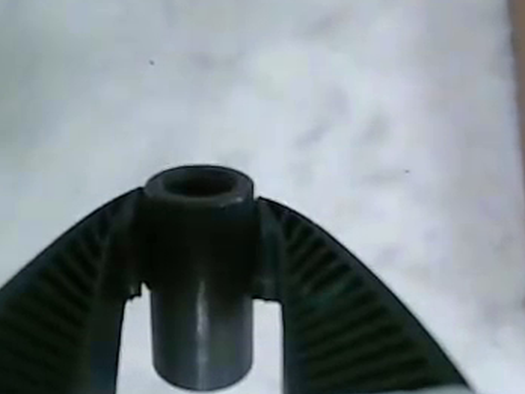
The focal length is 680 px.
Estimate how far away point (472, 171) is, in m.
0.189
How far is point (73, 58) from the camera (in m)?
0.166
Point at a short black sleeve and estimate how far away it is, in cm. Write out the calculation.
Location: (201, 289)
Opposite edges: (197, 166), (197, 391)
Size in the image = 391 − 166 = 225 px
Real size ≈ 4.2 cm
Depth = focal length × real size / size in the image = 680 × 4.2 / 225 = 12.7 cm
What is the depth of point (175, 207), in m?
0.118
